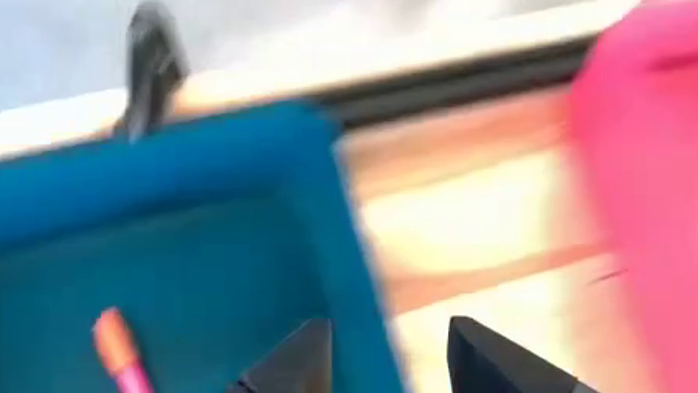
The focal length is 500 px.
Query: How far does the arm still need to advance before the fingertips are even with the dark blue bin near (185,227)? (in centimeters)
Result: ~13.0 centimeters.
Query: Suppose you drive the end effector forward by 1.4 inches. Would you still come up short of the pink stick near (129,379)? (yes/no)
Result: Yes.
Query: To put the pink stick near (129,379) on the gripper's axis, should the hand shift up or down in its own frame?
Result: Down.
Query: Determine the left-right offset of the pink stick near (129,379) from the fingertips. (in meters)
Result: 0.107 meters to the left.
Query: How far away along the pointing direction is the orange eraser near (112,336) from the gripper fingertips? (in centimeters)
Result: ~9.6 centimeters.
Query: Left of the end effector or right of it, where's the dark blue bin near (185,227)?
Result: Left.
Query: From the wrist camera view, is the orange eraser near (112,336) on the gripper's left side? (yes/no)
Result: Yes.
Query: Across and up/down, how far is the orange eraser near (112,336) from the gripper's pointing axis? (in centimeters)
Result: 11.5 centimeters to the left / 5.2 centimeters down.
